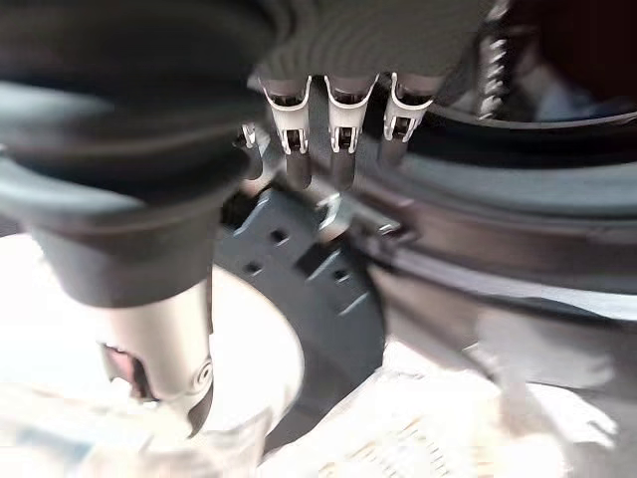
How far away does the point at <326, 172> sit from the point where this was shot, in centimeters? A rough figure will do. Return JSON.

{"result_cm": 20}

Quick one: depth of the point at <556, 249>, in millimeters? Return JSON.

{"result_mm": 177}

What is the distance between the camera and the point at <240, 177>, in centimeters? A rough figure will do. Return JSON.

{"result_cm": 7}

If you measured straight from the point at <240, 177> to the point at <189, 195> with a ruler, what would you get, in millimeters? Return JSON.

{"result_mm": 13}

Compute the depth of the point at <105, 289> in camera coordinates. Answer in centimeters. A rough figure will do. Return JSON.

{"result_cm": 6}

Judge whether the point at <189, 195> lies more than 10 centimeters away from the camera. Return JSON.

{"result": false}

